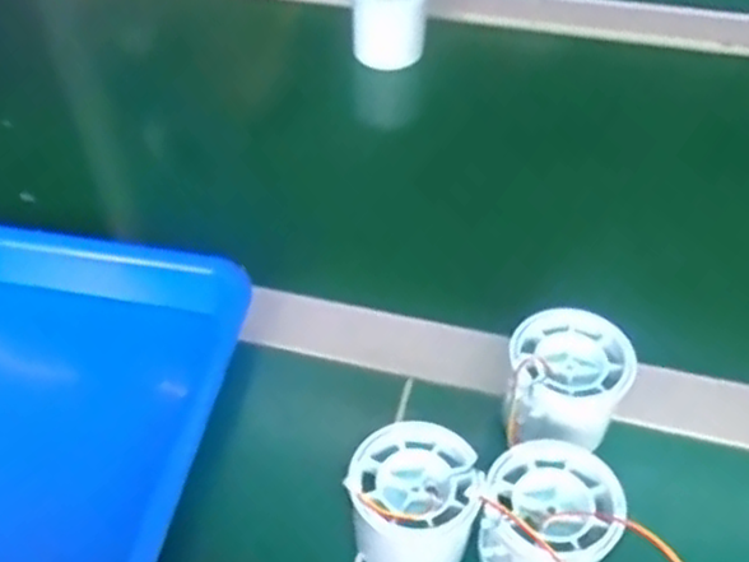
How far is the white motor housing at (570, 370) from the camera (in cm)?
42.8
